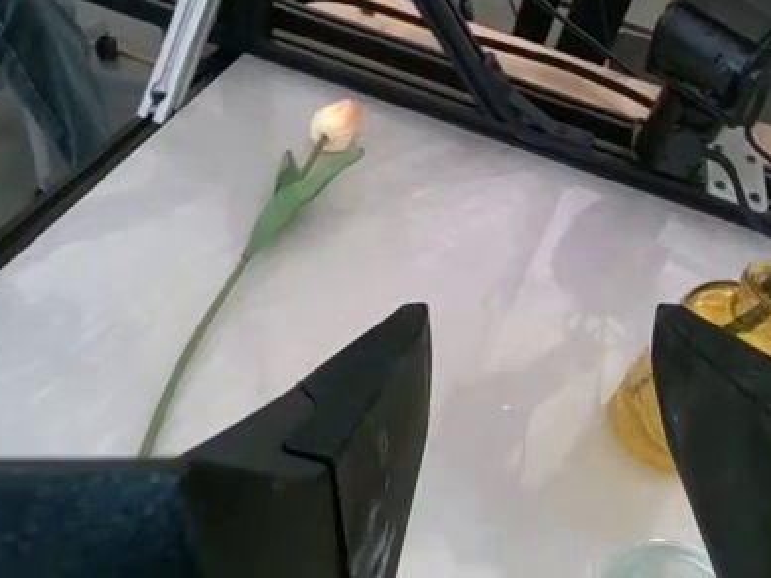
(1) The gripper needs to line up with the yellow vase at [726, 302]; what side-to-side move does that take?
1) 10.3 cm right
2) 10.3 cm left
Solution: 1
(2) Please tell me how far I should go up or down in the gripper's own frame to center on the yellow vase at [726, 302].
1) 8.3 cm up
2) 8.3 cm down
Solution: 2
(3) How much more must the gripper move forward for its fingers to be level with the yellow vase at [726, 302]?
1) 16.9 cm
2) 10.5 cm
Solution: 1
